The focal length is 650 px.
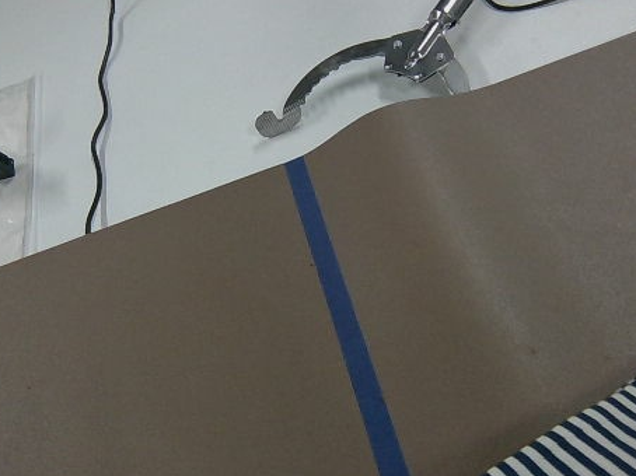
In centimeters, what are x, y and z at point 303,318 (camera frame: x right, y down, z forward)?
(-0.6, 3.4, 27.1)

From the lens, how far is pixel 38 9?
2.163 feet

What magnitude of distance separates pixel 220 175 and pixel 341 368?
257mm

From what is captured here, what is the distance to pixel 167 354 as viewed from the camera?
279 mm

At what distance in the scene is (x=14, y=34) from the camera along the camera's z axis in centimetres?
64.5

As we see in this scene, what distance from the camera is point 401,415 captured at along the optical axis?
23.8cm

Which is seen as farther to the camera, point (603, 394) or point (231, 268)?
point (231, 268)

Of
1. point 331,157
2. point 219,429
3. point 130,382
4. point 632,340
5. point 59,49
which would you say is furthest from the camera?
point 59,49

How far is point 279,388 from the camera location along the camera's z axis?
25.7 cm

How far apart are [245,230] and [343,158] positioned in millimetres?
58

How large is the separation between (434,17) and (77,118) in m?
0.30

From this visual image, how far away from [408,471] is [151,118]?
391mm

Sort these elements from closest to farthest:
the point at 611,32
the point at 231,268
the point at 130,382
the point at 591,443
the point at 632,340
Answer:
the point at 591,443, the point at 632,340, the point at 130,382, the point at 231,268, the point at 611,32

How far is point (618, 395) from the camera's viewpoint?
8.68 inches

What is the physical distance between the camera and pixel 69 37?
622mm

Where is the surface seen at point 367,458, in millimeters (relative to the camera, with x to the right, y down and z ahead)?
(18, 80, 233)

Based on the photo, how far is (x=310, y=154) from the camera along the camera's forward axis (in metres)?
0.32

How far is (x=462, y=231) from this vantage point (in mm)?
275

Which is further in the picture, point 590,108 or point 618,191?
point 590,108

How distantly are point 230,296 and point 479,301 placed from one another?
10.7 cm

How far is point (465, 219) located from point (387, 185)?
4.0 cm

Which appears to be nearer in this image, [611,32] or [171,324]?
[171,324]

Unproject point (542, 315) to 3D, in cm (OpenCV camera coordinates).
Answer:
(8.5, 2.9, 24.6)
